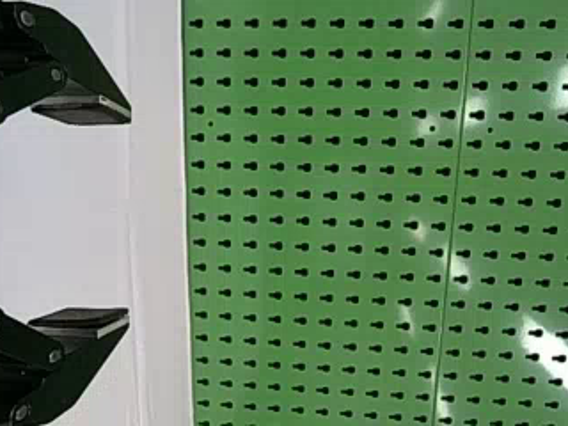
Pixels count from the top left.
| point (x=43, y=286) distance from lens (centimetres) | 36 |
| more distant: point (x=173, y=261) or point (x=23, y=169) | point (x=173, y=261) |
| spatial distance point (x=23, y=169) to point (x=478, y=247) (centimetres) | 68 |
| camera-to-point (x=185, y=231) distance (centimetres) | 74 |
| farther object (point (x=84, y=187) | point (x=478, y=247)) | point (x=478, y=247) |
